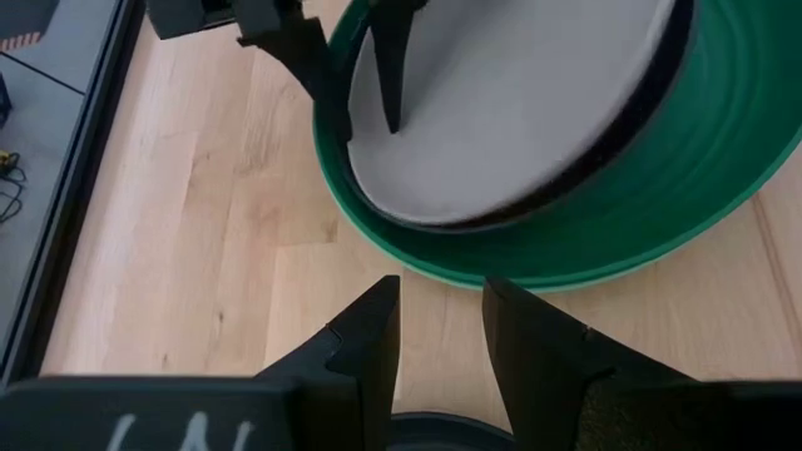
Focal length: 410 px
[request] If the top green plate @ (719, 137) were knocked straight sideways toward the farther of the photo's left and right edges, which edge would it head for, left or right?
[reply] Left
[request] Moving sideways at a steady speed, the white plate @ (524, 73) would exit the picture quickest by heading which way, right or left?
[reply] Right
